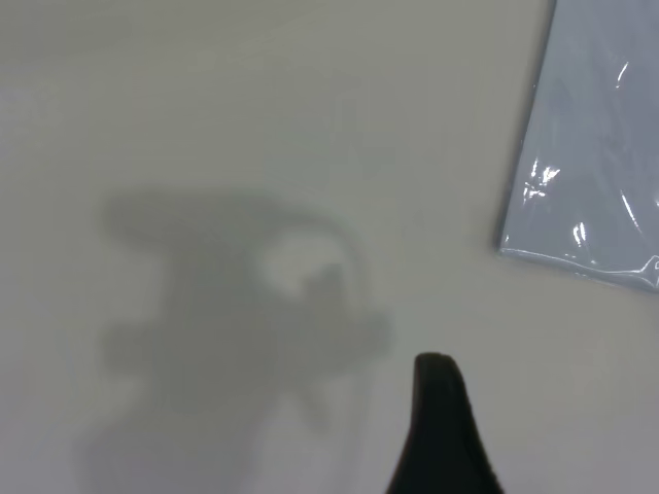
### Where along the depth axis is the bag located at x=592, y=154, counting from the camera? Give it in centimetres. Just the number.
38.1

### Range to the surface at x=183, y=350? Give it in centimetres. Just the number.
34.1

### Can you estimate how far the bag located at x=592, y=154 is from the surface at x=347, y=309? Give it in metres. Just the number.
0.174

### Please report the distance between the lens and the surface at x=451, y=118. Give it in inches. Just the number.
14.4

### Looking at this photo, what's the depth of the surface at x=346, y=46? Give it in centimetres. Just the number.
35.6

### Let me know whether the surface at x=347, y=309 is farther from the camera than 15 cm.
Yes.

